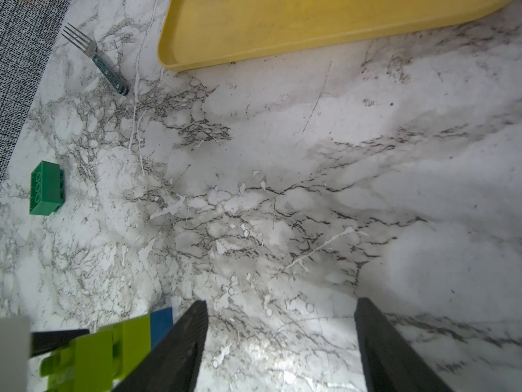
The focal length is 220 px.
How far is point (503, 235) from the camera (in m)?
0.105
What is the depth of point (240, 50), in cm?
20.5
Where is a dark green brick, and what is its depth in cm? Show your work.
Location: (46, 187)
Edges: (46, 215), (48, 162)
Size in the image = sqrt((48 - 46)**2 + (215 - 162)**2) = 53 px
Actual size ~ 7.1 cm
Distance from the camera = focal length * actual size / size in the image = 220 * 7.1 / 53 = 29.5 cm
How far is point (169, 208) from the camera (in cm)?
21.1
